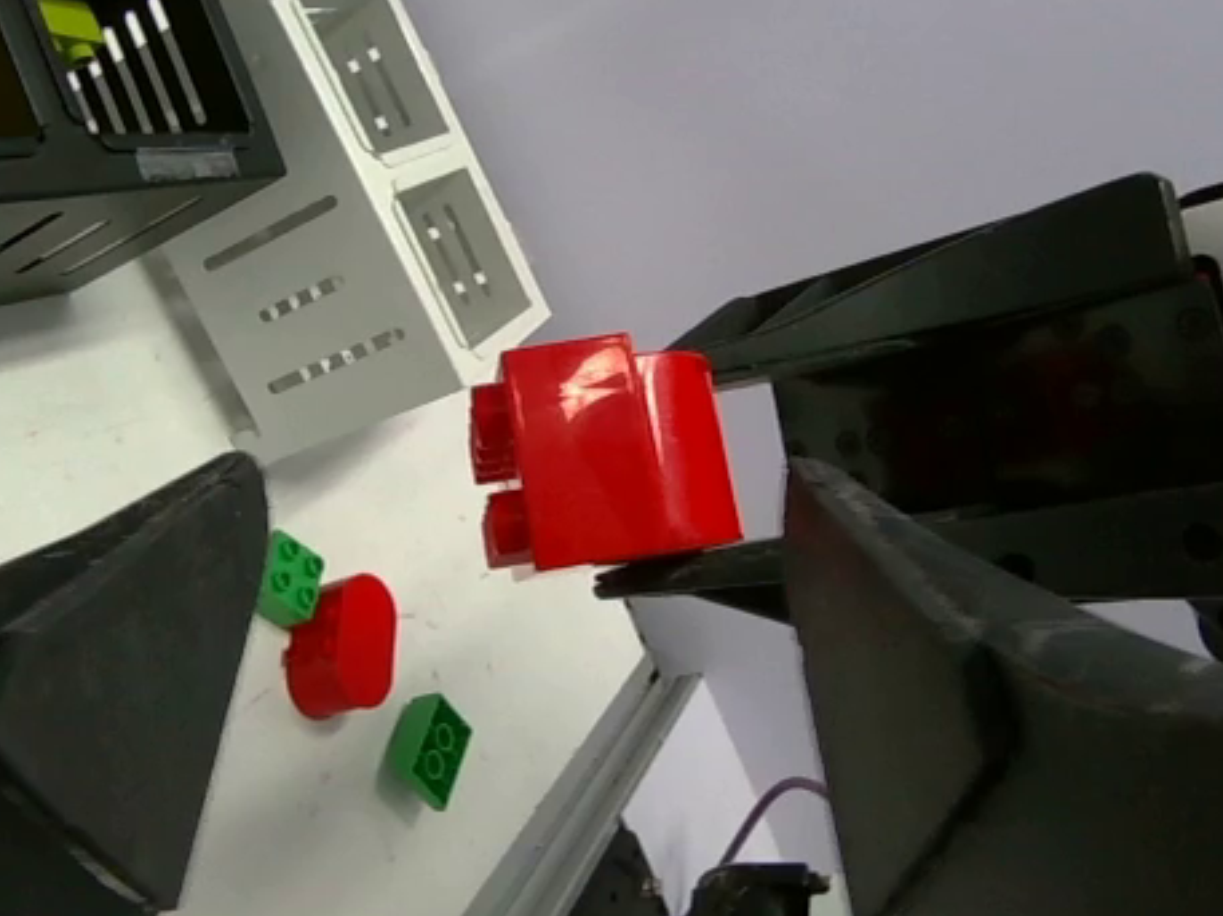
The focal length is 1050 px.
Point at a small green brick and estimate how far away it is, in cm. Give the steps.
Location: (432, 737)
Endpoints: (414, 791), (444, 699)
Size in the image = √((444 - 414)² + (791 - 699)²) = 97 px
True size ≈ 4.9 cm
Distance = focal length × true size / size in the image = 1050 × 4.9 / 97 = 53.0 cm
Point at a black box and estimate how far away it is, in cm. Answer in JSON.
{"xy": [46, 164], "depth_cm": 29.5}
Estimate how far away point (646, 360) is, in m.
0.170
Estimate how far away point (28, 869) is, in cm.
8.4
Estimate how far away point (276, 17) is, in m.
0.417
